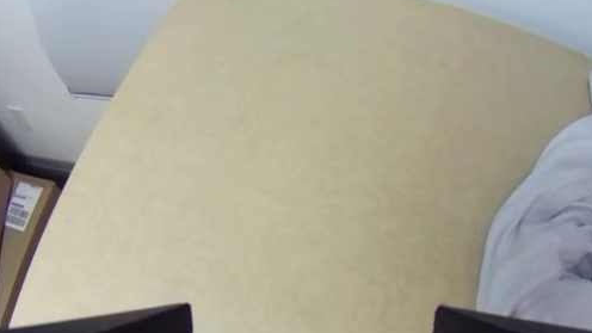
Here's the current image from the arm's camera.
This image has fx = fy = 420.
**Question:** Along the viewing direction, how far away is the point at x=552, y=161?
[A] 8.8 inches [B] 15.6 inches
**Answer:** B

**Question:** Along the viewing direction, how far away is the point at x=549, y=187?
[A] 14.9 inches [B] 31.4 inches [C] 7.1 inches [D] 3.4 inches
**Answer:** A

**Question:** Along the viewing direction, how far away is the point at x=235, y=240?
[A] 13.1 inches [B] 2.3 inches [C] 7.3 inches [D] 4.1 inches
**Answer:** A

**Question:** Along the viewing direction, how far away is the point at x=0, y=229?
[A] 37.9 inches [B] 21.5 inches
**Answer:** A

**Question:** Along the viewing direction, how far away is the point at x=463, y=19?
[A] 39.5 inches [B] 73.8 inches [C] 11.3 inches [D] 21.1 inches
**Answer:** D

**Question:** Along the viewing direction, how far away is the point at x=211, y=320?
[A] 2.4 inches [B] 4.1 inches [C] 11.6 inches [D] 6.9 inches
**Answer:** C

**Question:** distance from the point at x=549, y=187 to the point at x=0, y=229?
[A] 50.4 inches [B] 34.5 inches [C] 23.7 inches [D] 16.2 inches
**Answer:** A

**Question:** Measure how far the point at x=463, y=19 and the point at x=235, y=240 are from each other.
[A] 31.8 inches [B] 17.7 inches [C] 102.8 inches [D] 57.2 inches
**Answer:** B

